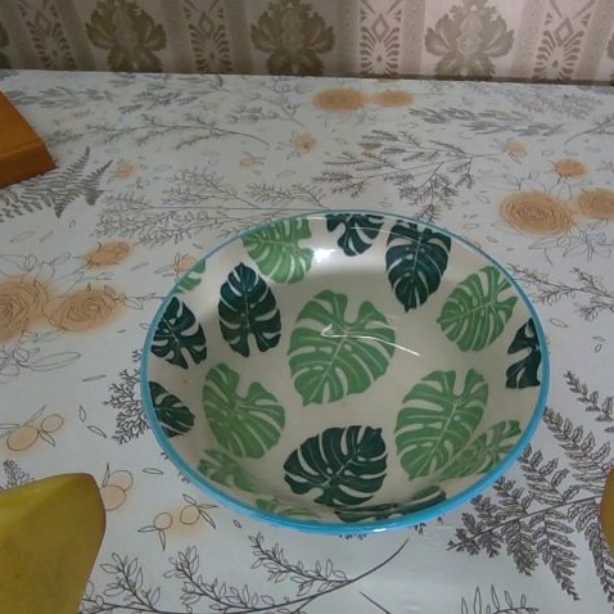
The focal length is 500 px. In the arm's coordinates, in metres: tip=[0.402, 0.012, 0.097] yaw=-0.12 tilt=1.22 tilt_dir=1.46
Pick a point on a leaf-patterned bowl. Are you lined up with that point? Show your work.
Leaf-patterned bowl: at (343, 370)
Spot straight below the gripper: (354, 545)
Offset right in the image ≈ -0.004 m
Offset up in the image ≈ 0.080 m
Image right, in the arm's axes = (cos(yaw), sin(yaw)) = (cos(-0.12), sin(-0.12)) = (0.993, -0.120)
Image up, in the arm's axes = (-sin(yaw), cos(yaw)) = (0.120, 0.993)
Move = offset right * image right + offset up * image up = -0.004 * (0.993, -0.120) + 0.080 * (0.120, 0.993) = (0.006, 0.080) m
Goal = tip + move = (0.402, 0.012) + (0.006, 0.080) = (0.408, 0.092) m
Length of the move = sqrt(0.006^2 + 0.080^2) = 0.080 m
Lined up (within 0.02 m)? 0.080 >= 0.02, so no
